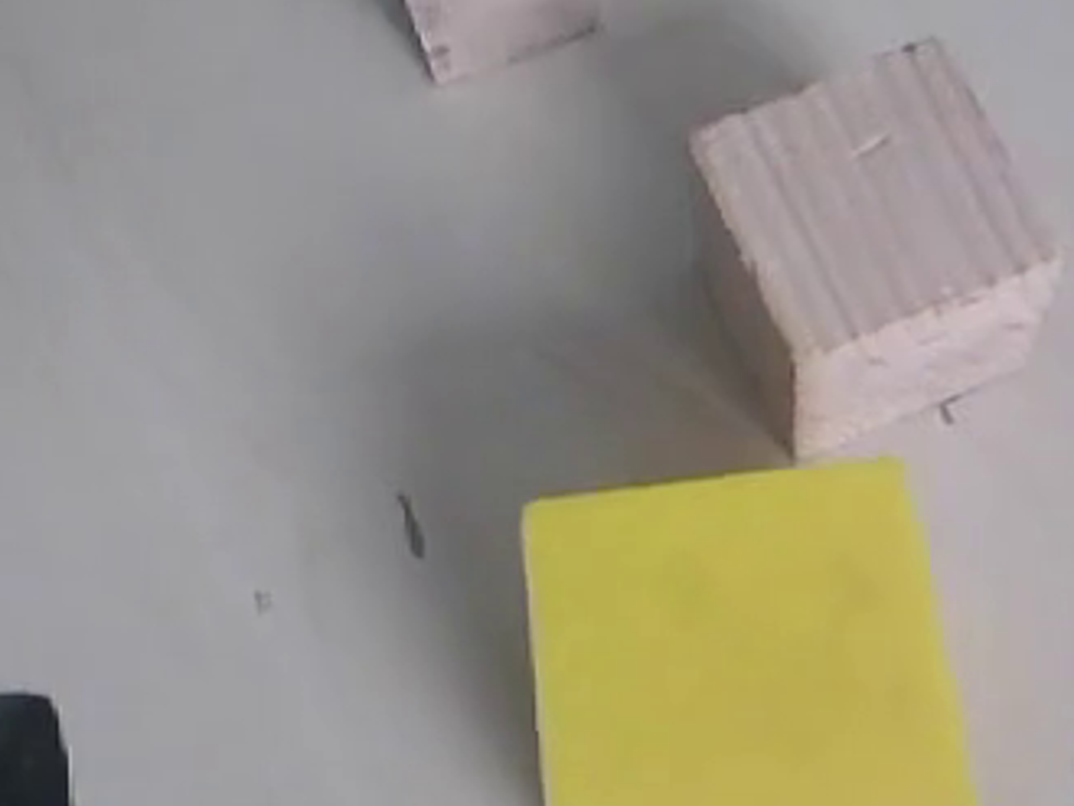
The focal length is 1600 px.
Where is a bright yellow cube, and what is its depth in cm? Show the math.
Location: (749, 719)
Endpoints: (540, 722), (948, 674)
Size in the image = √((948 − 540)² + (722 − 674)²) = 411 px
Real size ≈ 6.0 cm
Distance = focal length × real size ÷ size in the image = 1600 × 6.0 ÷ 411 = 23.4 cm
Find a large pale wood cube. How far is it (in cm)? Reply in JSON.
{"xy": [879, 252], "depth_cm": 27.7}
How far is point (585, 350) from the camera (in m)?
0.332
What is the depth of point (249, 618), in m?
0.317
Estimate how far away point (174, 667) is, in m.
0.315
